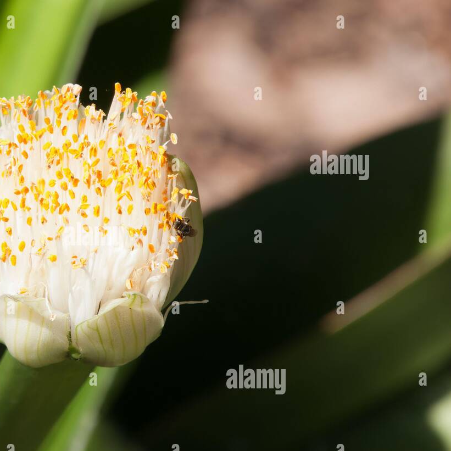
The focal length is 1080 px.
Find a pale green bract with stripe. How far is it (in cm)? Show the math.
Location: (119, 330)
Endpoints: (80, 353), (157, 309)
Apparent span = sqrt((157 - 80)**2 + (353 - 309)**2) = 89 px
Real span ~ 1.5 cm
Distance from the camera = focal length * real span / apparent span = 1080 * 1.5 / 89 = 18.2 cm
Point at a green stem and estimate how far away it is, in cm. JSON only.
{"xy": [12, 416], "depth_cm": 21.3}
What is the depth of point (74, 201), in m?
0.20
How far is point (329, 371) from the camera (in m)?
0.27
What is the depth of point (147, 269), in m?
0.20
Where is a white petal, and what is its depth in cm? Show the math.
Location: (188, 242)
Endpoints: (171, 301), (189, 168)
Apparent span = sqrt((189 - 171)**2 + (301 - 168)**2) = 134 px
Real span ~ 2.5 cm
Distance from the camera = focal length * real span / apparent span = 1080 * 2.5 / 134 = 20.1 cm
